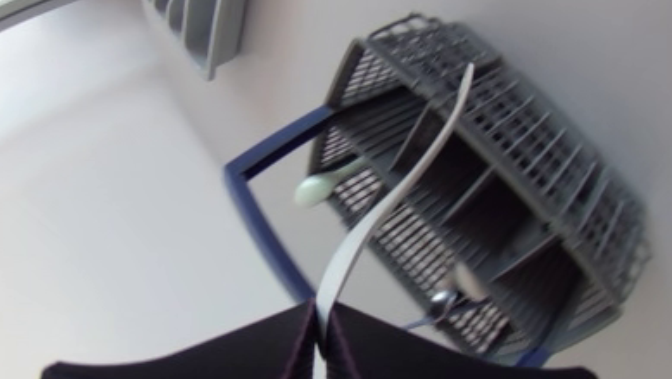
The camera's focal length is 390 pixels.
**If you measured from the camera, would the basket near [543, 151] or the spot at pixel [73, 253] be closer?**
basket near [543, 151]

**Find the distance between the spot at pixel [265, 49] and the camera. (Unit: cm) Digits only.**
50.1

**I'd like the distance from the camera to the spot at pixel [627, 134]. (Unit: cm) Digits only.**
21.9

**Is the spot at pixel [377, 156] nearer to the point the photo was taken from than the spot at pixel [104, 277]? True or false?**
true

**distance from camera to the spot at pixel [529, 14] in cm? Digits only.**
23.9

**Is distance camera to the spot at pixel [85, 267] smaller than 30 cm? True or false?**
false

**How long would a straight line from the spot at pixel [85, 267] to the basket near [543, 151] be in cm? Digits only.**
75.2

